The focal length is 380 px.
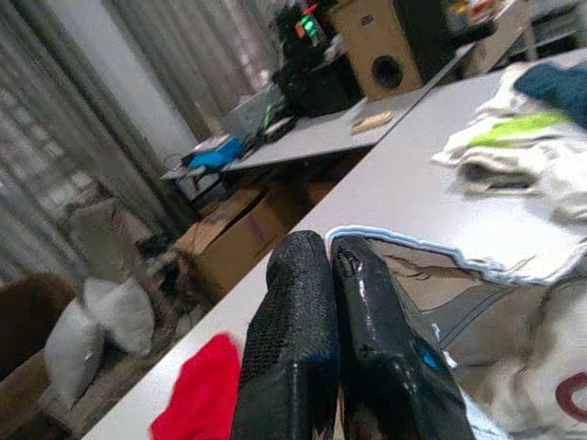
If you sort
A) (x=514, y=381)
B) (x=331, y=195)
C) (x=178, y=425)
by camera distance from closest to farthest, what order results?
(x=514, y=381)
(x=178, y=425)
(x=331, y=195)

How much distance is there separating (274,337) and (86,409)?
1318mm

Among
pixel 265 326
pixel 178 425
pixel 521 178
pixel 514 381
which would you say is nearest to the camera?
pixel 265 326

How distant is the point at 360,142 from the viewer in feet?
3.34

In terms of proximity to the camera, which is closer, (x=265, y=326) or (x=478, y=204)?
(x=265, y=326)

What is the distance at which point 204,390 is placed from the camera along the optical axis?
439mm

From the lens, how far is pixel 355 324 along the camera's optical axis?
63 millimetres

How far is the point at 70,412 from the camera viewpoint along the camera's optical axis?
111.5 centimetres

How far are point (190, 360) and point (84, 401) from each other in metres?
0.84

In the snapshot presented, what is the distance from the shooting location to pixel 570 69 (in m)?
0.58

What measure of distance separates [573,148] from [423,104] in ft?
1.87

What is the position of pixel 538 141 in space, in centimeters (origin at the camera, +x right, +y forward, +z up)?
(35.5, 53.1, 11.2)

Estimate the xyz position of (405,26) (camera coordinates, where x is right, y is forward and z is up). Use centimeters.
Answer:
(32.7, 107.6, 56.5)

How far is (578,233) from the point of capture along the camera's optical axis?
16.58 inches

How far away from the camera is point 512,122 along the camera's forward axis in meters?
0.62

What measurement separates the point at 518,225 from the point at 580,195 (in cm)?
7.7

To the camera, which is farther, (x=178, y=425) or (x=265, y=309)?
(x=178, y=425)

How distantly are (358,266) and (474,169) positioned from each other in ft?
1.91

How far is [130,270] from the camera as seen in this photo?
1262 millimetres

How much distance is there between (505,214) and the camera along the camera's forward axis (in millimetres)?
507

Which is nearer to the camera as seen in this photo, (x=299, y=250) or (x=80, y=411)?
(x=299, y=250)

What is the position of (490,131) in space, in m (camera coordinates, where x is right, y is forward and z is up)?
(0.339, 0.634, 0.151)
